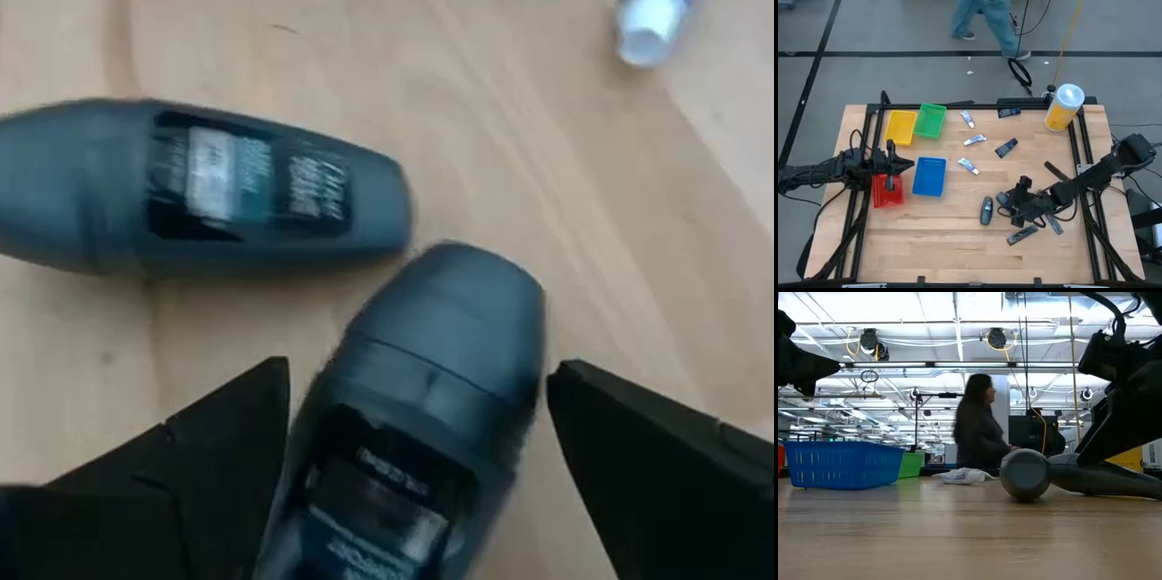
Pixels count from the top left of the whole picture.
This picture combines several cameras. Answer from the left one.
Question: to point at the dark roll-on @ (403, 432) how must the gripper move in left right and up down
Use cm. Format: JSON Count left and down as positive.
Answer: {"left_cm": 0.4, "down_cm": 0.0}

